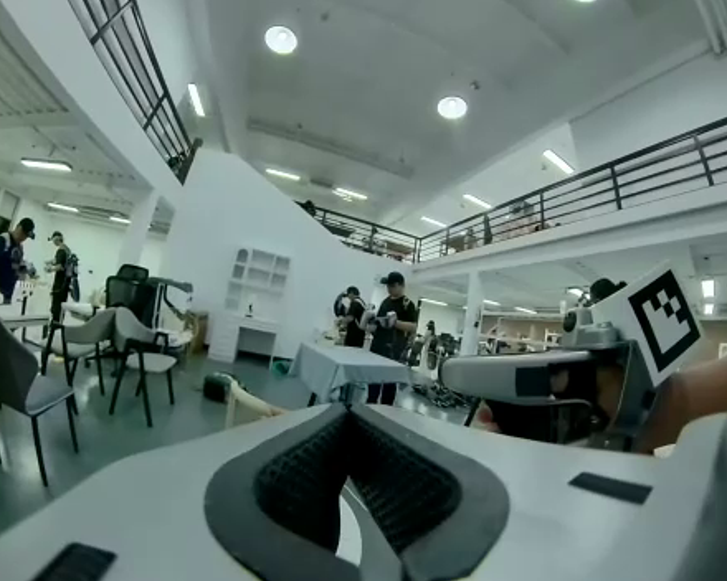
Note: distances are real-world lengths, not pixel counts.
measured distance point (559, 259) to point (461, 170): 420 cm
Distance (point (222, 78), point (349, 108)): 303 cm
camera distance difference point (349, 108) vs point (559, 259): 189 cm
lens-to-point (461, 170) distance: 644 cm
point (294, 292) depth estimate: 441 cm
point (243, 167) camera range: 421 cm
point (471, 61) → point (294, 292) length: 553 cm
point (471, 61) depth: 349 cm
